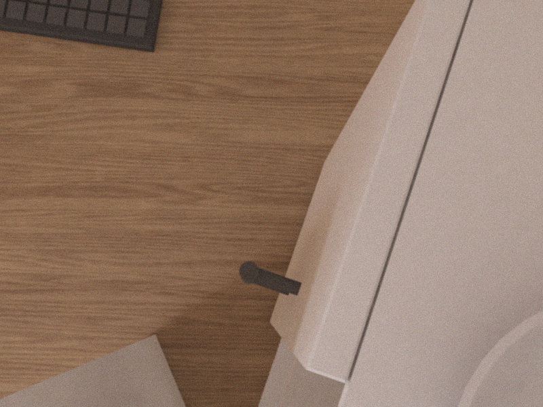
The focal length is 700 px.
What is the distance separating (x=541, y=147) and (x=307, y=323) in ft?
0.356

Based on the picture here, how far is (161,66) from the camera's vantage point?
0.673 metres

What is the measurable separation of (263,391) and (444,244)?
42.8cm

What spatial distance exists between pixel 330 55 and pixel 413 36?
43.4 centimetres

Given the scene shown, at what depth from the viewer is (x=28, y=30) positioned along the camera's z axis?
661mm

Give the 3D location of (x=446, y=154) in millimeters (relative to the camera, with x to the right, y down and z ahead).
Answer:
(60, -17, 239)

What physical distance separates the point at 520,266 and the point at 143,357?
36.0 cm

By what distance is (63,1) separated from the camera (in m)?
0.661

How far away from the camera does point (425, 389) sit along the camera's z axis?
229 millimetres

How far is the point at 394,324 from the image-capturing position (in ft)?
0.759

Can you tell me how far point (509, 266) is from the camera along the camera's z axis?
0.235 meters

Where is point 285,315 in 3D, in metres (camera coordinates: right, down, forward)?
(0.009, 0.070, 0.438)

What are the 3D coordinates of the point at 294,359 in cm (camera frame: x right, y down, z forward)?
(2.1, 14.1, 63.3)

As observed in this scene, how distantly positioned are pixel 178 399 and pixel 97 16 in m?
0.360

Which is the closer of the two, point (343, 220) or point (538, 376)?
point (538, 376)

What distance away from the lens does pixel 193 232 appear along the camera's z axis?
25.72 inches

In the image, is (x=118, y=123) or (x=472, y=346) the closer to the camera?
(x=472, y=346)

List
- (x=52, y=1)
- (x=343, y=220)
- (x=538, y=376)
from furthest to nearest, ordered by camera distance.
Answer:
(x=52, y=1) → (x=343, y=220) → (x=538, y=376)

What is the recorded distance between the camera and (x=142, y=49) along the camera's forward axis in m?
0.667

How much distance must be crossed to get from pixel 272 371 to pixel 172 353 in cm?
9.2

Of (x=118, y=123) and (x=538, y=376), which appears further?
(x=118, y=123)

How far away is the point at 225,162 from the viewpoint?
0.663 meters

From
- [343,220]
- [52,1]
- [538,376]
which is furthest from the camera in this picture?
[52,1]
